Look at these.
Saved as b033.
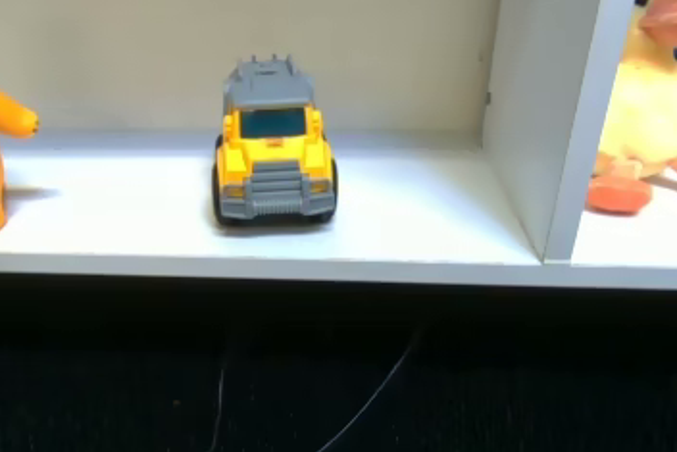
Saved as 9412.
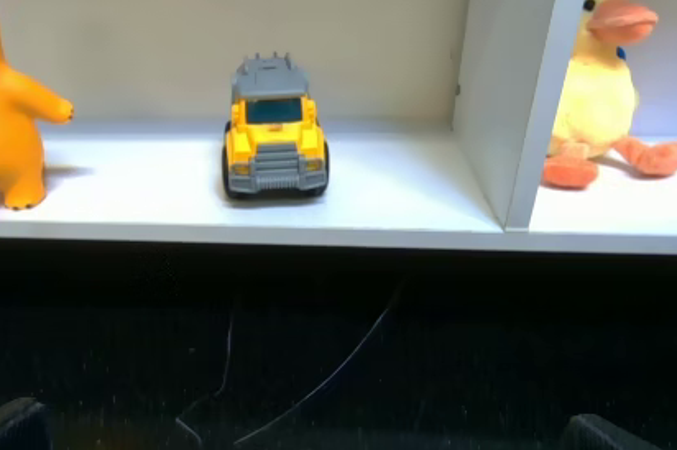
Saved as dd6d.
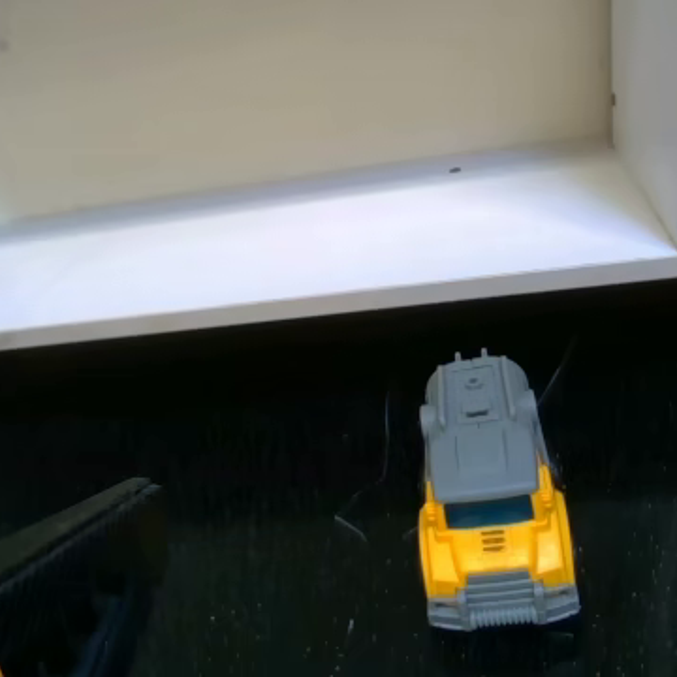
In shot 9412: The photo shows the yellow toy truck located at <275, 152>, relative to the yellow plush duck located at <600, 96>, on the left.
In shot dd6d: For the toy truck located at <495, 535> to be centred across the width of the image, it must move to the left.
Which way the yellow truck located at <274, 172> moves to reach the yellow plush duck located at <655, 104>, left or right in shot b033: right.
